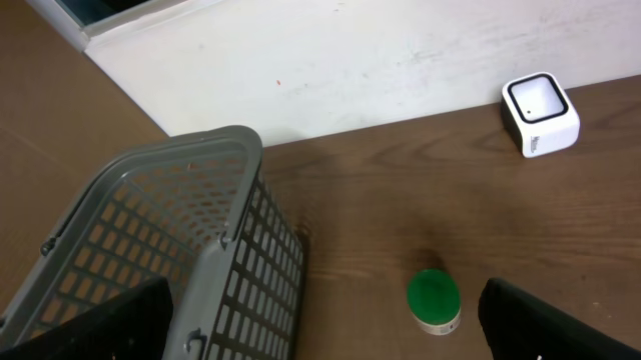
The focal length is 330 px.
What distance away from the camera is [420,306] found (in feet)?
1.344

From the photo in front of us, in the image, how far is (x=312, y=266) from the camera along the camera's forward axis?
1.914ft

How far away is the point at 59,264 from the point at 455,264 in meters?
0.553

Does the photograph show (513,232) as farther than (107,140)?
No

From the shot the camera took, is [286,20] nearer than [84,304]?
No

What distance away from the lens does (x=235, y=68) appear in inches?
25.82

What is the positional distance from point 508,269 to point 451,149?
24.7 centimetres

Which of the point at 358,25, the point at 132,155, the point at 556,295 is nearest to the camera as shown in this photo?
the point at 556,295

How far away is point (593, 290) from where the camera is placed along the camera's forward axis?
0.425 meters

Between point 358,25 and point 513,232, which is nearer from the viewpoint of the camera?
point 513,232

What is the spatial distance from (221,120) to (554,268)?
0.703 meters

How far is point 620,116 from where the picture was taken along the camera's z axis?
1.799 ft

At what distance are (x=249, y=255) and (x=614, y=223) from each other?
1.673ft

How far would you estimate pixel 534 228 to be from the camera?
49.4cm

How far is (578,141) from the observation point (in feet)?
1.803

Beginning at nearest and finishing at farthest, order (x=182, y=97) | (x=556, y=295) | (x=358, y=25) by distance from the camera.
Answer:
(x=556, y=295)
(x=358, y=25)
(x=182, y=97)

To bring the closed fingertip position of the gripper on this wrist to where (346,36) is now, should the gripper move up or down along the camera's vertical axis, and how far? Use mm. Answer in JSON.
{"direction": "up", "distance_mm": 292}

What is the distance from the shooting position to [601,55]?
560mm

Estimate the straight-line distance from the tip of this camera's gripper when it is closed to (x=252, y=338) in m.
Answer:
0.322

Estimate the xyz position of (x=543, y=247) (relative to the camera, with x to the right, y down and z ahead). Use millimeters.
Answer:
(325, 99, 474)

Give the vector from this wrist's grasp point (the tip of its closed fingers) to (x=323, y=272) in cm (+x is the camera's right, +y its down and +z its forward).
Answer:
(0.1, 12.8, 47.5)

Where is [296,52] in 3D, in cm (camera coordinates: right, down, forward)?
(-4.9, -24.3, 61.4)

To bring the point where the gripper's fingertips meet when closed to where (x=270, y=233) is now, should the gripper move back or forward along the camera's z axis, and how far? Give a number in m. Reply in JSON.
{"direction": "forward", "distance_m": 0.340}

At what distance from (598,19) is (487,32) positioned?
16.4 cm

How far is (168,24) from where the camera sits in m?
0.595

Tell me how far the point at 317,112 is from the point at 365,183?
0.198 m

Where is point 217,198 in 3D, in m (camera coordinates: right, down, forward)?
(-0.174, 0.030, 0.540)
